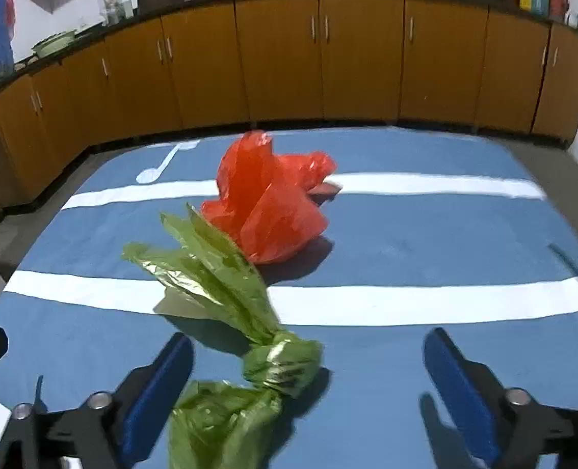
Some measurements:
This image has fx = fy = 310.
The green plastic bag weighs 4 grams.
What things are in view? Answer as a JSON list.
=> ["green plastic bag", "red plastic bag", "blue surface with white stripes", "white spoon-like object", "wooden cabinets", "gripper fingers"]
Give me the range from the camera to the scrunched red-orange plastic bag at (270, 208). In millimeters, please. Just the number.
=> 172
Measure how far the crumpled green plastic bag at (283, 362) and the scrunched red-orange plastic bag at (270, 208) are from each other. In millimeters, please. Just the number.
=> 83
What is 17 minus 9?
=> 8
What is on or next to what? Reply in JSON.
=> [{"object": "green plastic bag", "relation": "on", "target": "blue striped surface"}, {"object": "red plastic bag", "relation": "on", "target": "blue striped surface"}, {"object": "green plastic bag", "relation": "next to", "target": "red plastic bag"}]
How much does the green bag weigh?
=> 4 grams
What's the depth of the crumpled green plastic bag at (283, 362) in this frame? In millimeters, please. Just the number.
=> 126
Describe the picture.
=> A gripper reaches toward a knotted green plastic bag and a crumpled red one on a blue surface with white stripes, with wooden cabinets behind.
